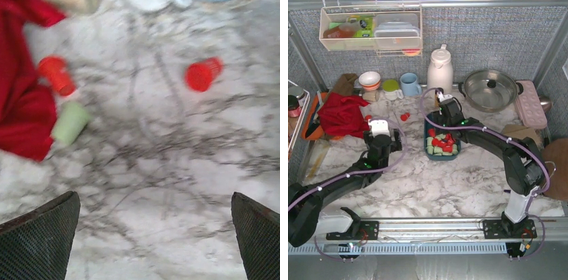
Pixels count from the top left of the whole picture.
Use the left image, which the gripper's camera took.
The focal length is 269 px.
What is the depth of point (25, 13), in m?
0.34
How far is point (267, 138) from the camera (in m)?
0.32
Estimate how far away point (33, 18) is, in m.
0.36
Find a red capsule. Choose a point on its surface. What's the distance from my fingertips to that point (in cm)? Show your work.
Where the fingertips would meet: pixel (145, 197), depth ≈ 15.0 cm
Red capsule: pixel (202, 74), depth ≈ 31.4 cm
Ahead = object depth - fingertip depth = 31.4 - 15.0 = 16.4 cm
Right of the fingertips ≈ 5.9 cm
Down from the fingertips ≈ -12.5 cm
Straight-line distance = √(ahead² + right² + down²) = √(16.4² + 5.9² + (-12.5)²) = 21.4 cm
